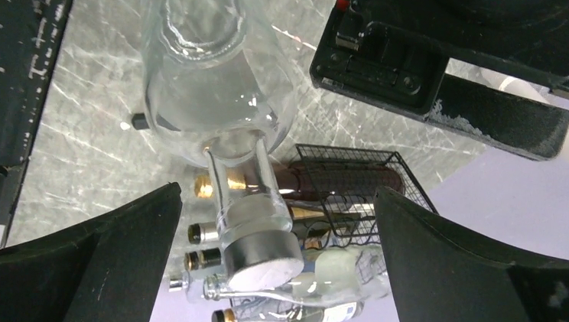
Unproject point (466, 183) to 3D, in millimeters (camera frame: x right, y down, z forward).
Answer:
(379, 47, 683)

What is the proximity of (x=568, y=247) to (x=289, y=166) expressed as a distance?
48.8 centimetres

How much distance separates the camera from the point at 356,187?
489 millimetres

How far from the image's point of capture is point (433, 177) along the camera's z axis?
685 mm

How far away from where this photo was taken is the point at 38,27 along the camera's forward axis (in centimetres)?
25.8

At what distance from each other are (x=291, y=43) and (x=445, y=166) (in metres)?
0.473

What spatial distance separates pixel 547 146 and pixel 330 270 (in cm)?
44.0

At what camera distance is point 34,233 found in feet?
1.508

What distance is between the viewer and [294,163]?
1.600 feet

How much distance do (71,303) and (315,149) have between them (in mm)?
422

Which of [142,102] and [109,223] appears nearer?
[109,223]

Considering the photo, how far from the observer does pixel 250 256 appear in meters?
0.128

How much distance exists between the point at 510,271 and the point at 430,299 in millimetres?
37

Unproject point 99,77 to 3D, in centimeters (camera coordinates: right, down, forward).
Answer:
(-17.2, -7.8, 30.6)

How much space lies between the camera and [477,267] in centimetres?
6.6

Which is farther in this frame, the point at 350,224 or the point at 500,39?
the point at 350,224

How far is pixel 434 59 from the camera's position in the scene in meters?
0.127

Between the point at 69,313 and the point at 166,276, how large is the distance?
2.008 ft

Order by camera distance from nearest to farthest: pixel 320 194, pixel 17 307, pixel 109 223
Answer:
pixel 17 307
pixel 109 223
pixel 320 194

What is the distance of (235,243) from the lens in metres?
0.132

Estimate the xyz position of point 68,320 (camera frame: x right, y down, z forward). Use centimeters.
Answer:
(-5.0, 3.6, 7.7)

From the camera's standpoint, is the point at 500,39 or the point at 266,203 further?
the point at 266,203

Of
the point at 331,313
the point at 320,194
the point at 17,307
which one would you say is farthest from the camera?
the point at 331,313
